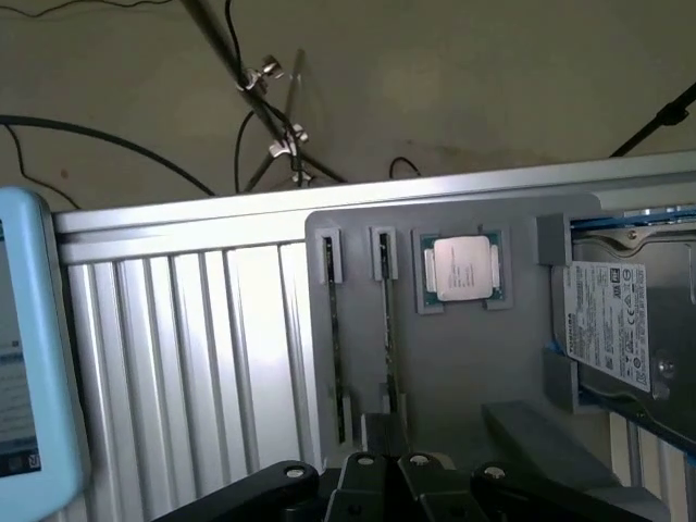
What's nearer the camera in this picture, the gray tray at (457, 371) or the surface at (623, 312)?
surface at (623, 312)
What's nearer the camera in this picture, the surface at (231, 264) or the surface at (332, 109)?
surface at (231, 264)
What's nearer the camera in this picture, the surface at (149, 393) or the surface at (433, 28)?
surface at (149, 393)
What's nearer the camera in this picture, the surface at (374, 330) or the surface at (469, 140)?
surface at (374, 330)
